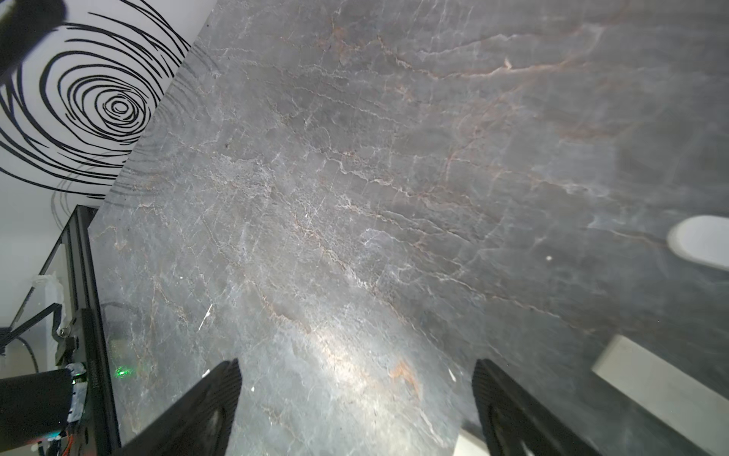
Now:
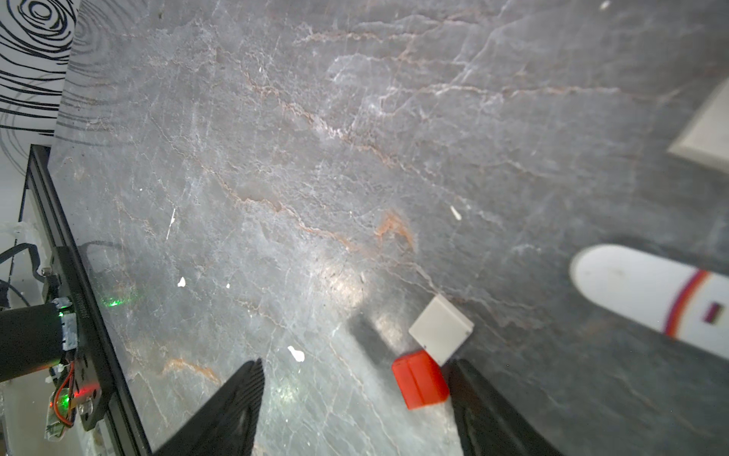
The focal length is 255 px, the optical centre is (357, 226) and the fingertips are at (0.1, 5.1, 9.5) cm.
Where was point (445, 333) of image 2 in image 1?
out of view
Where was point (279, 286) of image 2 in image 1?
[301, 401]
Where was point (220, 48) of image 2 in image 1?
[274, 188]
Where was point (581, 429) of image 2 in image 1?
out of view
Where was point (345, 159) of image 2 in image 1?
[369, 307]
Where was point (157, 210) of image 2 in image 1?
[193, 301]
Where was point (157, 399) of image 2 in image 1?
out of view
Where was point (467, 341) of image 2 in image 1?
out of view
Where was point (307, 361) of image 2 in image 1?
out of view
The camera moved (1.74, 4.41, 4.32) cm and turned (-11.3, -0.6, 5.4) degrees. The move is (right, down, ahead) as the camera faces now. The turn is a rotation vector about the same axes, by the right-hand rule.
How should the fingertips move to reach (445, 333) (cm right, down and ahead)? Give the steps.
In image 1: out of view, so can't triangulate
Depth ≈ 9.7 cm
Right of the camera ≈ 3.3 cm
Down from the camera ≈ 3.8 cm
From the fingertips = (right, down, depth) - fingertips = (3.3, 3.8, 9.7) - (0.1, 5.1, 9.5) = (3.2, -1.3, 0.2) cm
Between the fingers? maybe
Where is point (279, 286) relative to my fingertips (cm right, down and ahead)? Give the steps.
In image 1: (301, 401)
Lens distortion: small, but non-square pixels can throw off triangulation
Depth ≈ 14.3 cm
Right of the camera ≈ -4.4 cm
Down from the camera ≈ 3.1 cm
From the fingertips = (right, down, depth) - fingertips = (-4.4, 3.1, 14.3) - (0.1, 5.1, 9.5) = (-4.5, -2.0, 4.8) cm
Between the fingers? no
